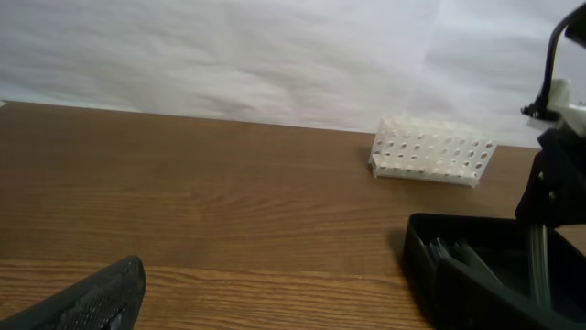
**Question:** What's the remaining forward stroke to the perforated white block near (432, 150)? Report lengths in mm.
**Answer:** It's 364 mm.

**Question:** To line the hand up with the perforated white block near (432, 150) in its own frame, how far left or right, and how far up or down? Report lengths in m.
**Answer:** Move 0.219 m to the right and 0.111 m down.

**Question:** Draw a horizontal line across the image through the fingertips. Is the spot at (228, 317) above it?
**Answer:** No.

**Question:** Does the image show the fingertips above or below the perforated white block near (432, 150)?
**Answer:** The fingertips appear below the perforated white block near (432, 150) in the image.

